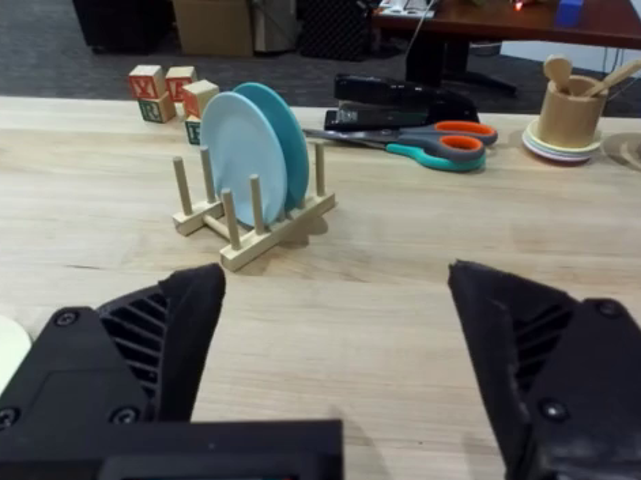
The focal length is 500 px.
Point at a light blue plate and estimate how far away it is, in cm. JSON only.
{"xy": [236, 152], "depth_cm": 42.3}
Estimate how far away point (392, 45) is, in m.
3.38
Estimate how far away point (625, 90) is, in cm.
254.2
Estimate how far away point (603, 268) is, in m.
0.41
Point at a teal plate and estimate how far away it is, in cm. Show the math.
Pixel: (285, 142)
Endpoints: (256, 83), (304, 199)
Apparent span = √((304 - 256)² + (199 - 83)²) = 126 px
Physical span ≈ 10.0 cm
Distance = focal length × physical span / apparent span = 500 × 10.0 / 126 = 39.7 cm
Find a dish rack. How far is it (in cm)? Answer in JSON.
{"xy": [253, 219], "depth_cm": 41.1}
